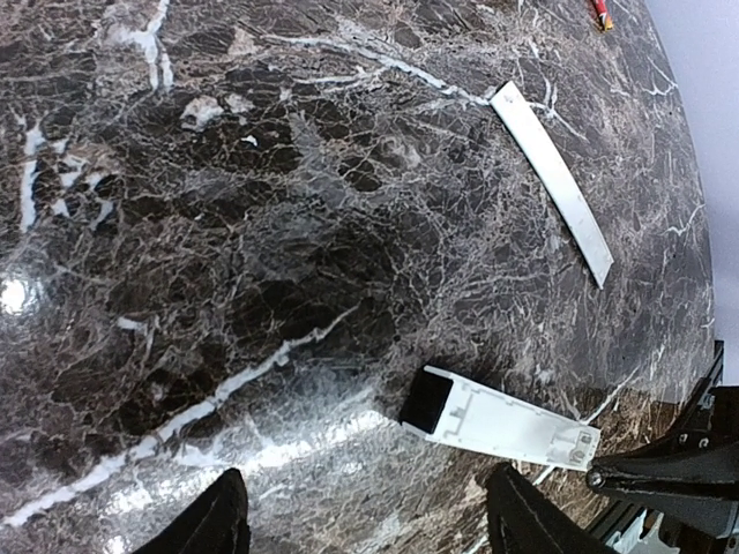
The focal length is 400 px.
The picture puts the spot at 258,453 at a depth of 14.0 cm.
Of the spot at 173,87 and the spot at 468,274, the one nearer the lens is the spot at 173,87.
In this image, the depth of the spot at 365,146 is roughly 16.3 cm.
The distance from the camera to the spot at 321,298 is 15.4 cm.
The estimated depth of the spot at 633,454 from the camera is 15.5 cm.
